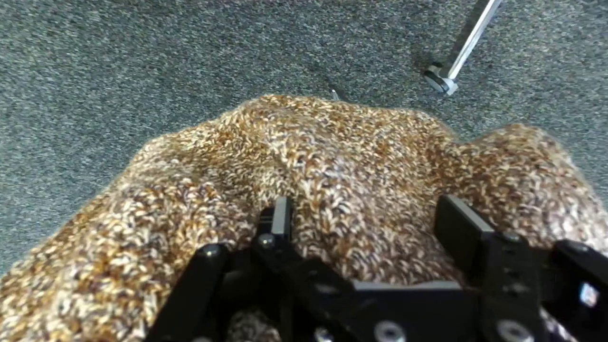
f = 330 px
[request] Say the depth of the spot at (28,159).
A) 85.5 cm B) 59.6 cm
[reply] A) 85.5 cm
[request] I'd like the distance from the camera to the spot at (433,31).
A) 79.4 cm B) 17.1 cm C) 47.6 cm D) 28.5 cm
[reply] A) 79.4 cm
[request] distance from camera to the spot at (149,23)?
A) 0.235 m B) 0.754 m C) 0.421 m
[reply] B) 0.754 m
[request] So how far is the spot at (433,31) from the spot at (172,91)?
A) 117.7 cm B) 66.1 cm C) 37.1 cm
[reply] B) 66.1 cm
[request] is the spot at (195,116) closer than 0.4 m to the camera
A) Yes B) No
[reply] B) No
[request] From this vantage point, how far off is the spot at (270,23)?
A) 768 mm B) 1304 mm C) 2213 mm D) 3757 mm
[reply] A) 768 mm
